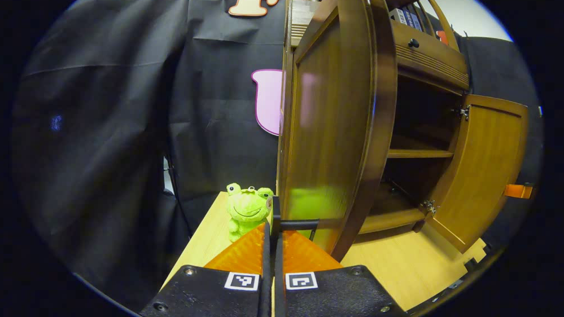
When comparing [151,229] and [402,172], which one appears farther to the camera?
[402,172]

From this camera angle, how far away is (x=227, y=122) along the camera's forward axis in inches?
27.00

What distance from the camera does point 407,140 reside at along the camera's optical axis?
1.715 feet

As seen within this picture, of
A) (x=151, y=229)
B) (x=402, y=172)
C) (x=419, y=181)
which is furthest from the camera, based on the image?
(x=402, y=172)

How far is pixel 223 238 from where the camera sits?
51.3 cm

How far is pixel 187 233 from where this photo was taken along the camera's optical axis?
69.0 cm

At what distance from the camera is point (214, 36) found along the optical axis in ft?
1.668

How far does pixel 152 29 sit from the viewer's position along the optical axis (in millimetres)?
287

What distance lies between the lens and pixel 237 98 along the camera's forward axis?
2.132ft

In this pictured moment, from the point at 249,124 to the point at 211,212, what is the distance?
1.412 feet

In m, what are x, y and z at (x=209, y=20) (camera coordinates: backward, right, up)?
(-0.471, -0.285, 0.619)

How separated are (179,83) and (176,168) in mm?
351

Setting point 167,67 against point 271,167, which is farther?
point 271,167

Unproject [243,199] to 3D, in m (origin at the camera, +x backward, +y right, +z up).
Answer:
(-0.481, -0.106, -0.130)

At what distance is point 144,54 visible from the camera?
304mm

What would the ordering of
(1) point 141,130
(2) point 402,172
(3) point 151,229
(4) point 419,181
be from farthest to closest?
(2) point 402,172, (4) point 419,181, (3) point 151,229, (1) point 141,130

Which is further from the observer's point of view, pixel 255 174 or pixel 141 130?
pixel 255 174

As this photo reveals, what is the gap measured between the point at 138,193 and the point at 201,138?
0.341 meters

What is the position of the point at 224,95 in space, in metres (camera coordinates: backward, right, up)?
(-0.635, -0.224, 0.275)

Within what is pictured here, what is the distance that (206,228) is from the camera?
0.552 metres

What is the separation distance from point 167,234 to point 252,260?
0.729 metres

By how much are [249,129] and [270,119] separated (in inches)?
3.74

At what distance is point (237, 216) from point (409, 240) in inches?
24.36
